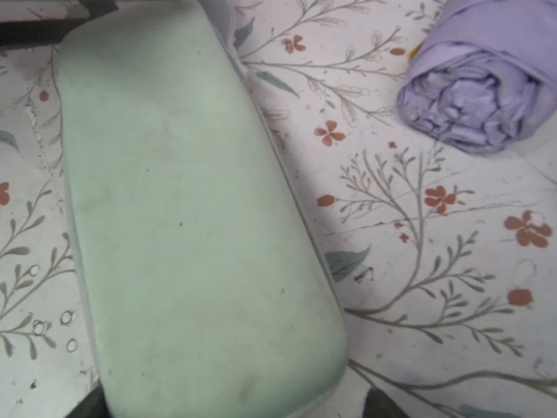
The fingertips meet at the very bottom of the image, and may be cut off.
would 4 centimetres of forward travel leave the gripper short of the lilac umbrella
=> Yes.
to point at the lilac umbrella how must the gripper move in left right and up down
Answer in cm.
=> Approximately 10.0 centimetres right and 9.1 centimetres up.
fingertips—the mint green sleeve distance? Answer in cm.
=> Estimated at 5.4 centimetres.
